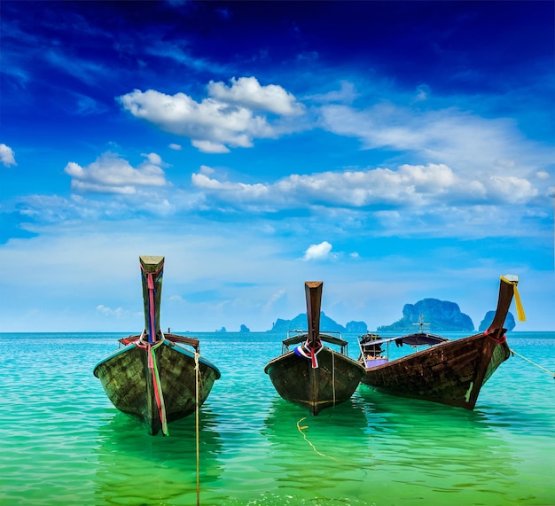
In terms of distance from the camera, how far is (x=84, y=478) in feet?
37.3

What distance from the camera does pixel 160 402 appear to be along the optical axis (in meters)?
13.7

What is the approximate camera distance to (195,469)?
11.9 metres

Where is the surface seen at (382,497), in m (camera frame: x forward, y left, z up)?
(10.09, -1.93, -4.51)

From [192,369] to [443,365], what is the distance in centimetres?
896

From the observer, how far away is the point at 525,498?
33.1ft

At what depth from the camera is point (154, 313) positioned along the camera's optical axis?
42.4 feet

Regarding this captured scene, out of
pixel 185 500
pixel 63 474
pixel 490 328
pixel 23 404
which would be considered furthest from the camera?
pixel 23 404

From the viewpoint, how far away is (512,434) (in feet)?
51.6

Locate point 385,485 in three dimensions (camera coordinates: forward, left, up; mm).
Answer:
(10789, -2122, -4576)

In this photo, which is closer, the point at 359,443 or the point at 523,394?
the point at 359,443

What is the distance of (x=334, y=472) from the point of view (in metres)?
11.6

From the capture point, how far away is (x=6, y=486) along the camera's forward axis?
1095 cm

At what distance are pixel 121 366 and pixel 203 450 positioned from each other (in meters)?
3.12

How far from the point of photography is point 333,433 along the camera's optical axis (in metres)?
15.5

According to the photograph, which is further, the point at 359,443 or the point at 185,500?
the point at 359,443

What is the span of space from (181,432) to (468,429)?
8444 millimetres

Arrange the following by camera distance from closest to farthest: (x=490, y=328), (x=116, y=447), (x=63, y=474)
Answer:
1. (x=63, y=474)
2. (x=116, y=447)
3. (x=490, y=328)

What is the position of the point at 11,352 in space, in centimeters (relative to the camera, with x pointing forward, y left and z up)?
(7481, 3627, -1357)

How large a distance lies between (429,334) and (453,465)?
1526cm

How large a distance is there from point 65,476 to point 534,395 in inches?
832

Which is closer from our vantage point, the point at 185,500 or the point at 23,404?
the point at 185,500

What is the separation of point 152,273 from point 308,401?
7665mm
